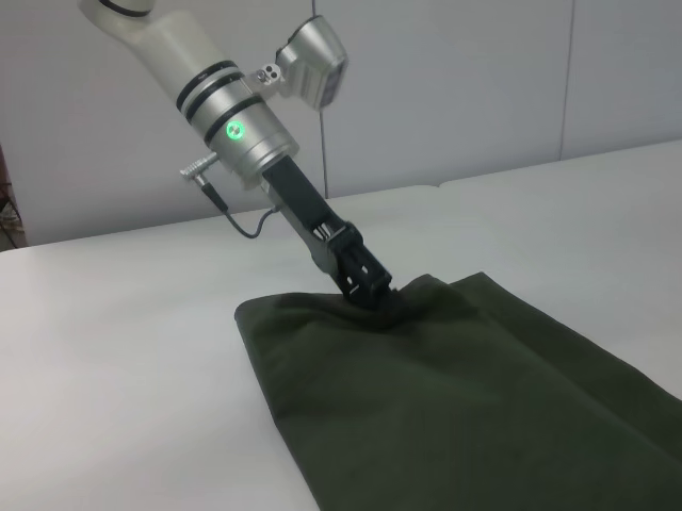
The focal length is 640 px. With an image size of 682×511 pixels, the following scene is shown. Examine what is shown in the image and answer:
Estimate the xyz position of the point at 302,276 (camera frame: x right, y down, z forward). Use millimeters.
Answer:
(-47, 20, 669)

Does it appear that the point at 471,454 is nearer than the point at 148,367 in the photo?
Yes

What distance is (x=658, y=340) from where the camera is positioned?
0.520m

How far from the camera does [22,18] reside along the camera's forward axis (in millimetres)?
723

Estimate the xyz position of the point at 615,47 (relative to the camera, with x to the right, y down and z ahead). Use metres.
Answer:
(0.395, -0.310, 0.962)

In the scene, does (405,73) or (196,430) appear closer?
(196,430)

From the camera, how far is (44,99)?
2.505ft

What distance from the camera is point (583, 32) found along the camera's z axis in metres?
0.936

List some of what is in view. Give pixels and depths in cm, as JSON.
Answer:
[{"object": "shirt", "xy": [480, 404], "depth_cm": 45.2}]

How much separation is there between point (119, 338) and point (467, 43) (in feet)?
1.991

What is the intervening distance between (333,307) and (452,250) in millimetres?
198

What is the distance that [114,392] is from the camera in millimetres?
493

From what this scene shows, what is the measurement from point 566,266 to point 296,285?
0.895 feet

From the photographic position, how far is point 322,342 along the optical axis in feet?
1.723

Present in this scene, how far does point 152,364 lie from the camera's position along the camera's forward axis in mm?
526

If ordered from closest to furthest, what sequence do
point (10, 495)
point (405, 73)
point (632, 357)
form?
1. point (10, 495)
2. point (632, 357)
3. point (405, 73)

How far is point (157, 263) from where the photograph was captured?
2.358 feet
